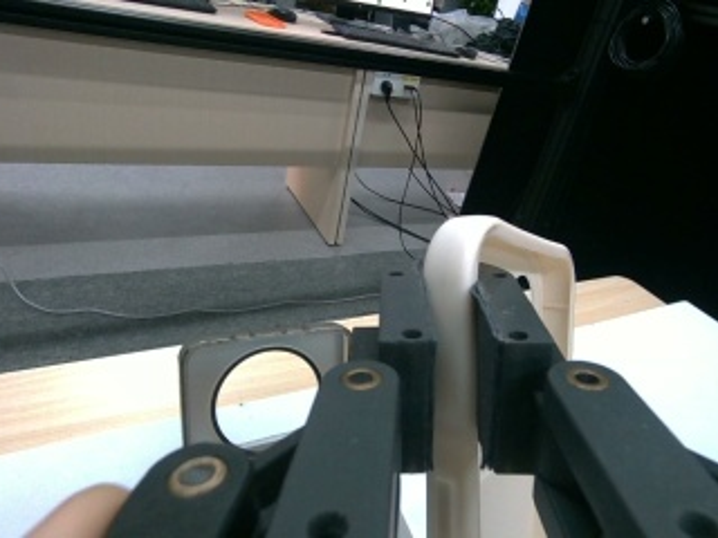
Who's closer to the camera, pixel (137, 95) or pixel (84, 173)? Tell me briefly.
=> That's pixel (137, 95).
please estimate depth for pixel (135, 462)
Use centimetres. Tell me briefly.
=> That's 32 cm.
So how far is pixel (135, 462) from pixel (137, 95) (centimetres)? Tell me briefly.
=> roughly 132 cm
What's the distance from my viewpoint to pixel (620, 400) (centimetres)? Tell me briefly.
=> Approximately 6 cm.
